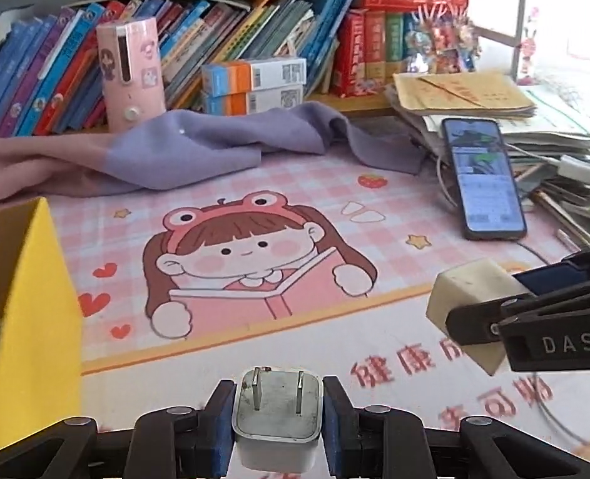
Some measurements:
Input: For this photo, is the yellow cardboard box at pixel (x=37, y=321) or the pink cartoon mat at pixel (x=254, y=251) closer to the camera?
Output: the yellow cardboard box
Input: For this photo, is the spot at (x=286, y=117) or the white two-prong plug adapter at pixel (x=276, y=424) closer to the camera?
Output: the white two-prong plug adapter at pixel (x=276, y=424)
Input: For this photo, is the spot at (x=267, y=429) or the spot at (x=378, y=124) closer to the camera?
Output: the spot at (x=267, y=429)
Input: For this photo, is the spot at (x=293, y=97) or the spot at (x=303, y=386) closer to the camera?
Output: the spot at (x=303, y=386)
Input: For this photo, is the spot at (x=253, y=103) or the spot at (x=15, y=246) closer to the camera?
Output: the spot at (x=15, y=246)
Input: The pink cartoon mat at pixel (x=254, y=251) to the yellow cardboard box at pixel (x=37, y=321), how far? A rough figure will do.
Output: about 24 cm
